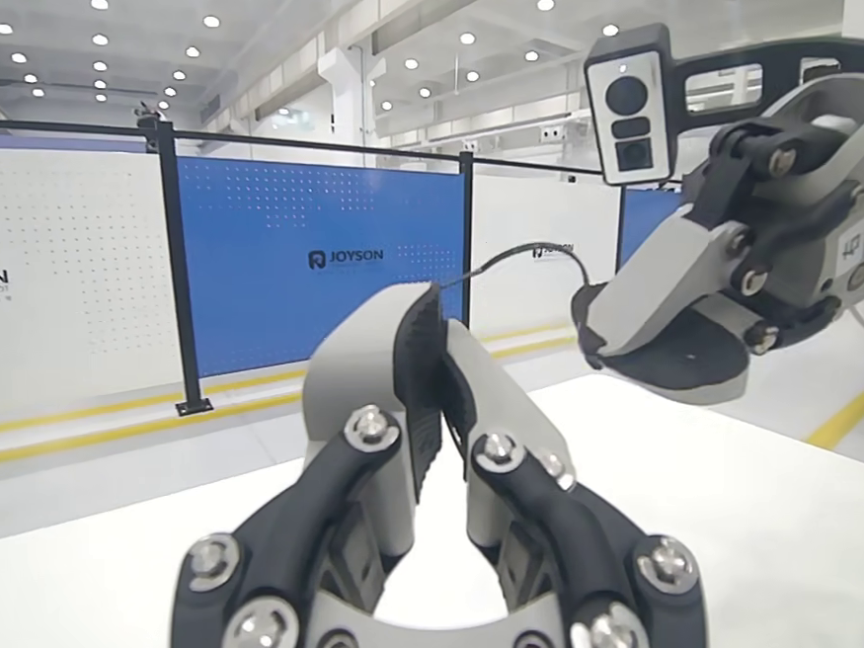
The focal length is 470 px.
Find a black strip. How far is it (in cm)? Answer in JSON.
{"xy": [162, 138], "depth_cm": 165.0}
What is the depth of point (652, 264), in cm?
14.5
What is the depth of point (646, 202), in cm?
344.6
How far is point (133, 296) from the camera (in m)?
1.815
